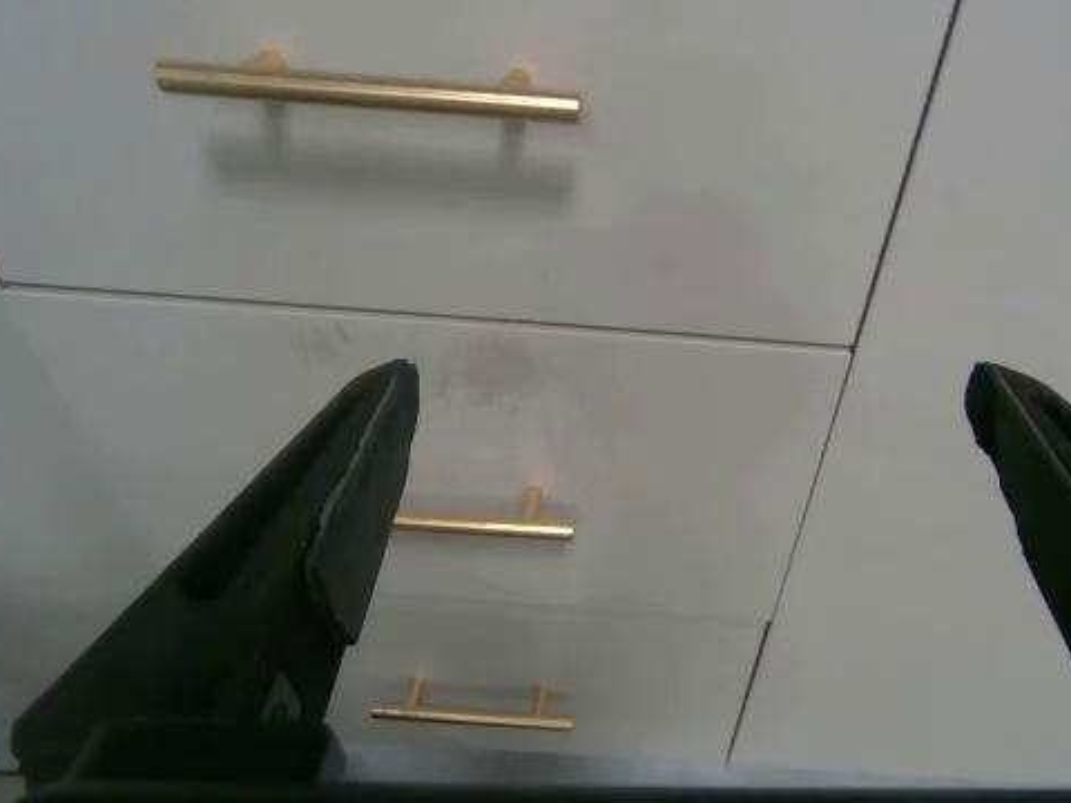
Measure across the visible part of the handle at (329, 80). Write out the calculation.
True size ≈ 13.9 cm
Edge pixels: (155, 68), (582, 99)
Size in the image = sqrt((582 - 155)^2 + (99 - 68)^2) = 428 px
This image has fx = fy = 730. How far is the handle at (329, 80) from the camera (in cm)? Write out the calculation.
Distance = focal length * true size / size in the image = 730 * 13.9 / 428 = 23.7 cm
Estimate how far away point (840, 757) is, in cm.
67.2
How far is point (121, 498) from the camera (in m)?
0.409
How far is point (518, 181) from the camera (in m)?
0.286
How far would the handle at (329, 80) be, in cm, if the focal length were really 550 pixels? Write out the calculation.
Distance = focal length * true size / size in the image = 550 * 13.9 / 428 = 17.9 cm
